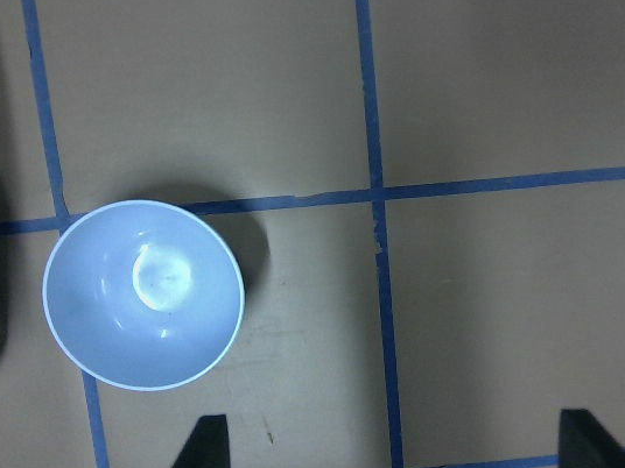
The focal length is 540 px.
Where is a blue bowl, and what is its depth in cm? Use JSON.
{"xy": [144, 286], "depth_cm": 42.7}
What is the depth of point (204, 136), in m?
0.410
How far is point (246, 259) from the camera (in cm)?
42.8
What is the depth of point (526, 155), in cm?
41.9
